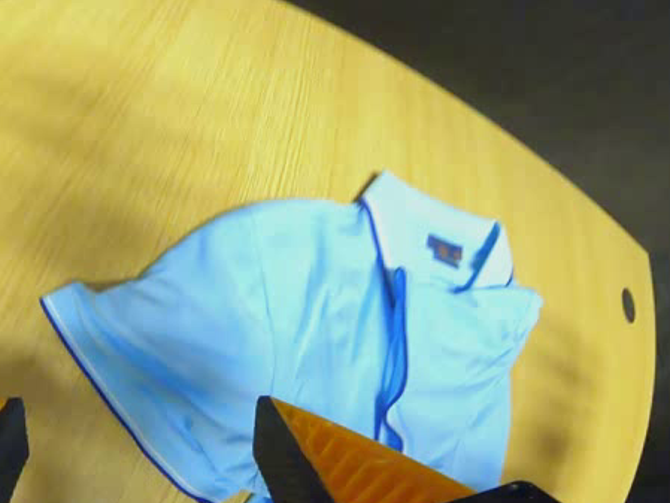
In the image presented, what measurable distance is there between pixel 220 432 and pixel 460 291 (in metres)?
0.214

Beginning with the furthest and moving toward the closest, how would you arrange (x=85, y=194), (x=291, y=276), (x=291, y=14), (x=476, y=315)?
(x=291, y=14) → (x=476, y=315) → (x=291, y=276) → (x=85, y=194)

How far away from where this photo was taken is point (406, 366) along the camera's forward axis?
11.94 inches

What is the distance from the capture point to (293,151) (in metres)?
0.345

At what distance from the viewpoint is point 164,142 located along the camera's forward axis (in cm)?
29.1

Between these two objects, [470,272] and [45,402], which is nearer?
[45,402]

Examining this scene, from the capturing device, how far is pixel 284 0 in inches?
16.04

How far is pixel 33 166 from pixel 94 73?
101mm

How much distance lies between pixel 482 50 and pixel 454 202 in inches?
6.74

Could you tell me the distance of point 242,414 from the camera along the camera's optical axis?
0.800ft

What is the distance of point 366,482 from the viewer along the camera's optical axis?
0.358 feet

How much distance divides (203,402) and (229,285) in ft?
0.249

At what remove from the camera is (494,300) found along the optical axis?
0.379 meters

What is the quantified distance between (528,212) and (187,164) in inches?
14.42

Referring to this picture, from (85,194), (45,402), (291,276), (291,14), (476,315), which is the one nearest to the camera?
(45,402)

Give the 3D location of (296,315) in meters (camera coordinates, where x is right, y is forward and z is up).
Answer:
(-0.022, 0.288, -0.044)

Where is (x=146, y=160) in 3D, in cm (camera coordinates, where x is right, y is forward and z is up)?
(-11.7, 27.9, 6.6)

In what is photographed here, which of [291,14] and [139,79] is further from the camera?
[291,14]

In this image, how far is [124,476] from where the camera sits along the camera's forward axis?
0.204 metres

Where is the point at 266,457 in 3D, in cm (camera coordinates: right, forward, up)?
(-1.6, 13.9, -7.4)

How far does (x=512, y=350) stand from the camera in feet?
1.245

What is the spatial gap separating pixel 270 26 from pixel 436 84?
0.194 meters

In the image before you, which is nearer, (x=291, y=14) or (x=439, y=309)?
(x=439, y=309)
